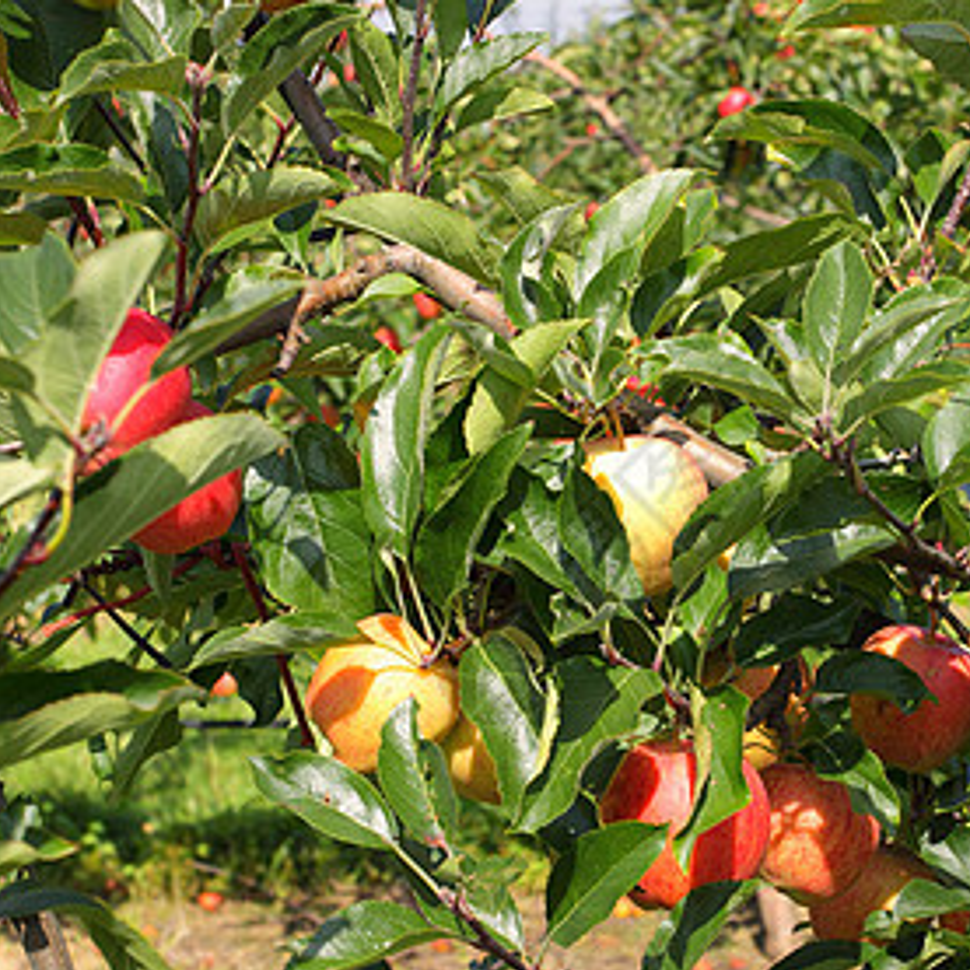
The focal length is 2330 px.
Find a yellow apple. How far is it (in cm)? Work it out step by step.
Location: (649, 499)
Endpoints: (632, 439), (667, 590)
Size in pixels = √((667 - 632)² + (590 - 439)²) = 155 px
Physical size ≈ 6.4 cm
Depth = focal length × physical size / size in pixels = 2330 × 6.4 / 155 = 96.2 cm
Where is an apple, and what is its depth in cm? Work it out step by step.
Location: (670, 807)
Endpoints: (621, 761), (751, 877)
Size in pixels = √((751 - 621)² + (877 - 761)²) = 174 px
Physical size ≈ 7.3 cm
Depth = focal length × physical size / size in pixels = 2330 × 7.3 / 174 = 97.8 cm
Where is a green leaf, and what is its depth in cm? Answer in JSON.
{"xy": [29, 719], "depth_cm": 73.6}
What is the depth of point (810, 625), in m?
1.008
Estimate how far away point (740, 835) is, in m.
0.974
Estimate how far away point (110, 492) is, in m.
0.736
